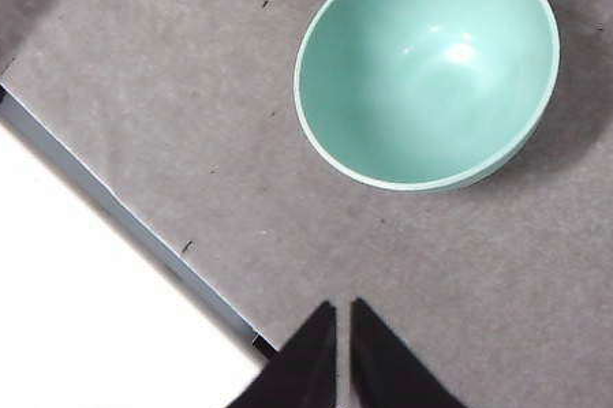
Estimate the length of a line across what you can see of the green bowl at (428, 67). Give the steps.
True span ≈ 12.1 cm
Edges: (294, 68), (557, 68)
Span in pixels = 557 − 294 = 263 px
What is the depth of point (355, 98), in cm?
32.2
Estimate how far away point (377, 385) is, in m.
0.087
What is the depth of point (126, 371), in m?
0.345
